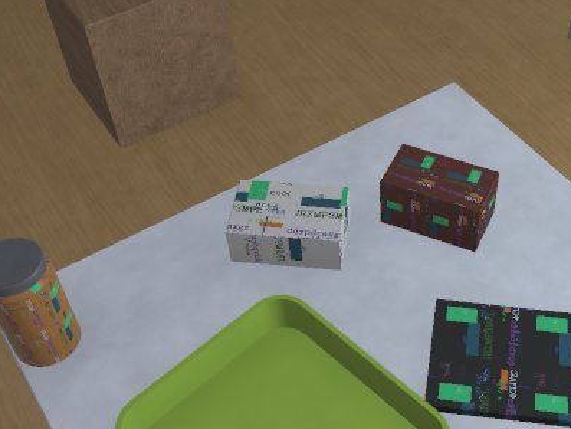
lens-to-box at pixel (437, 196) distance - 1.069 m.
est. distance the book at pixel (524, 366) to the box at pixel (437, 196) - 0.228 m.
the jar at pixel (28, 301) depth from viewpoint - 0.958 m.
